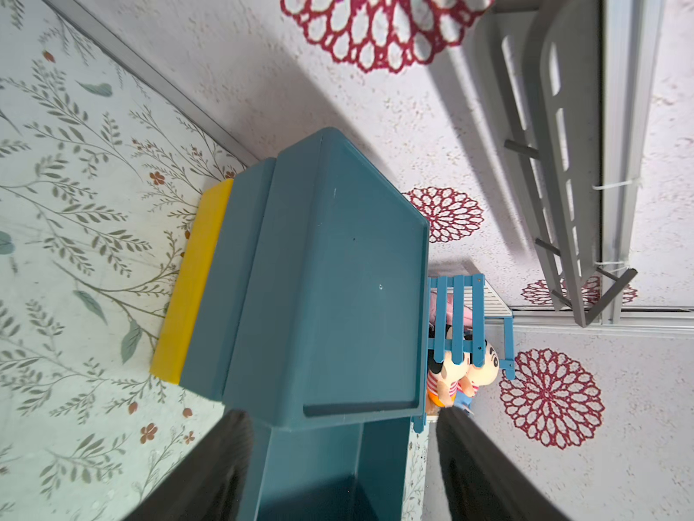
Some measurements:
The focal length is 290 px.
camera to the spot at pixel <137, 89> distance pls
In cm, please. Maybe 32.1 cm.
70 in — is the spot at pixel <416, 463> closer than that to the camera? yes
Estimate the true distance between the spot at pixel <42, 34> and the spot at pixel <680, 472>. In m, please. I get 1.125 m.
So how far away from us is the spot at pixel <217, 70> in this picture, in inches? 13.4 in.
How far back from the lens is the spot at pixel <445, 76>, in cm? It's roughly 31.4 cm from the lens.
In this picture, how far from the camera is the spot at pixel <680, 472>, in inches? It's 21.8 in away.
